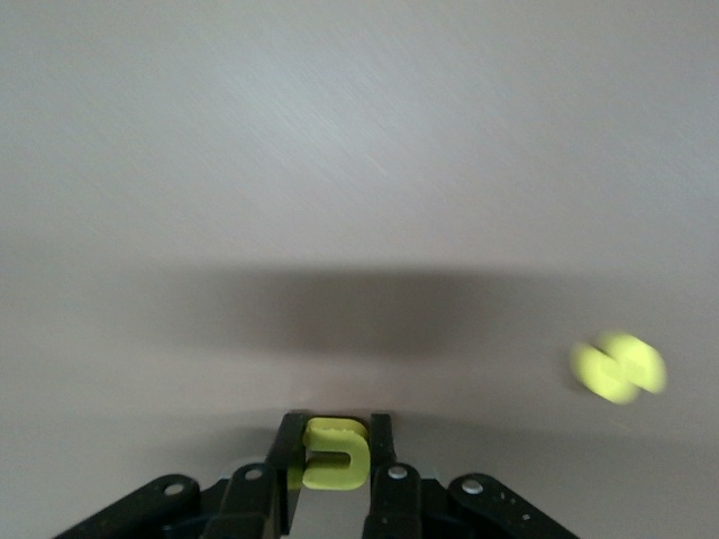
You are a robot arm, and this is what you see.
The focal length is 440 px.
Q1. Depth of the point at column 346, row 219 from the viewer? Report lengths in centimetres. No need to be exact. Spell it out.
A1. fifteen centimetres

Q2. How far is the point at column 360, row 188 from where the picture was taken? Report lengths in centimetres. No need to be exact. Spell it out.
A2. fifteen centimetres

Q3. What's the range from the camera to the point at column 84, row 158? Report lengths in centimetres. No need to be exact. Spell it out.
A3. fifteen centimetres

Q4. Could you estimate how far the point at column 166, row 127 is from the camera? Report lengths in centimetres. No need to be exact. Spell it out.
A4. fourteen centimetres

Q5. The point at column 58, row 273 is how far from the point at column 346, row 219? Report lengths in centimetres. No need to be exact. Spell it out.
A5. ten centimetres

